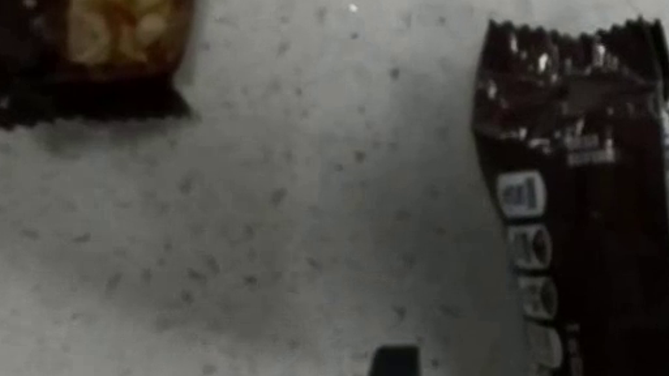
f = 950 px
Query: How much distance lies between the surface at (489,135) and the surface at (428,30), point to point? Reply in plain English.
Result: approx 0.027 metres
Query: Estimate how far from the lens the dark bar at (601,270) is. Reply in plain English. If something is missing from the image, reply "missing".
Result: About 0.144 metres from the camera.
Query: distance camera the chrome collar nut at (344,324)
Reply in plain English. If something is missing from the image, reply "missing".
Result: missing
